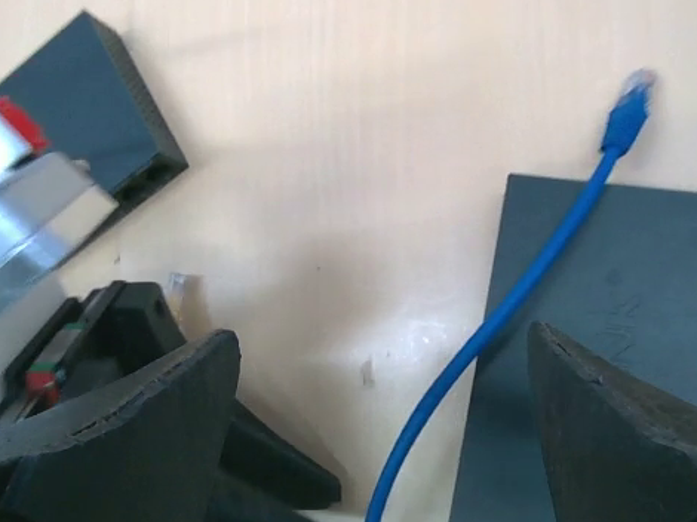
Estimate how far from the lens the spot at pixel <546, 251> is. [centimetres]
About 21.2 centimetres.

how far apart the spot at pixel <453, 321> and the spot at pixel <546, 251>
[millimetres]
Best guess: 57 millimetres.

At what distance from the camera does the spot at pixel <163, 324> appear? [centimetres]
I'd estimate 22.4 centimetres.

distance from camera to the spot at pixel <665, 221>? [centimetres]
I'd say 20.5 centimetres.

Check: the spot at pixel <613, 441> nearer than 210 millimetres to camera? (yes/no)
Yes

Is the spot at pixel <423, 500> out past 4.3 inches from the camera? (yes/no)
Yes

